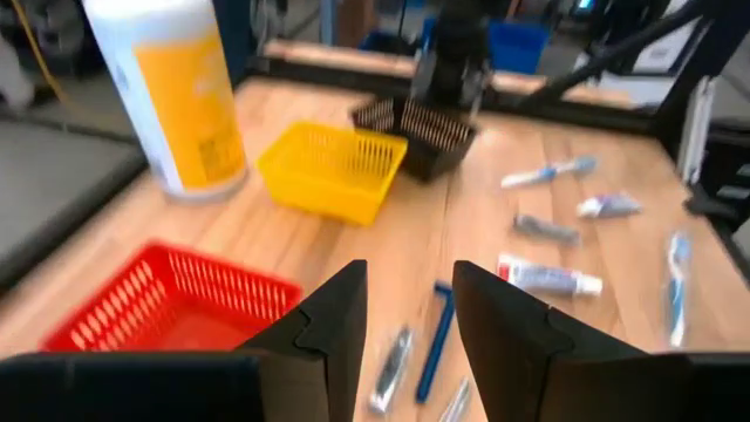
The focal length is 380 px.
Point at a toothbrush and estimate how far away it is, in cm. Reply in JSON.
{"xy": [581, 165], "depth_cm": 53.7}
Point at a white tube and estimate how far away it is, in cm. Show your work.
Position in the image: (532, 277)
Edge pixels: (498, 268), (600, 292)
Span in the image = √((600 - 498)² + (292 - 268)²) = 105 px
Actual span ≈ 10.0 cm
Distance from the camera = focal length × actual span / span in the image = 380 × 10.0 / 105 = 36.2 cm
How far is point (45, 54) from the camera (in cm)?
234.2
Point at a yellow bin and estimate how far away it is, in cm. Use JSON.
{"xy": [326, 165], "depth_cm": 50.9}
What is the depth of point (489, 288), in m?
0.084
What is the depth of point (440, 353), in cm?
32.3
